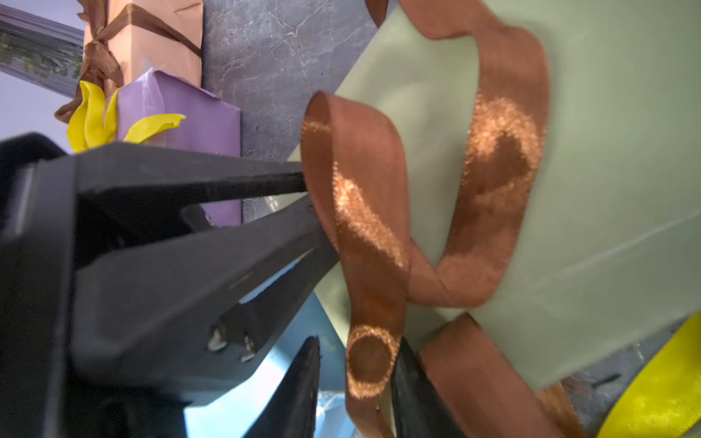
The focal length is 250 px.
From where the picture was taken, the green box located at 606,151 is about 64 mm away.
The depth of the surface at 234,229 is 66 mm.
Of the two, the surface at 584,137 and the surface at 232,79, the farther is the surface at 232,79.
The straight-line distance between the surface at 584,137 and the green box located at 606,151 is 6 mm.
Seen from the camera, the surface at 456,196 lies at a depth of 81 mm.
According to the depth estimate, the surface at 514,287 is 74 mm from the camera.
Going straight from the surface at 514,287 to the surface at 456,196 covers 31 mm.
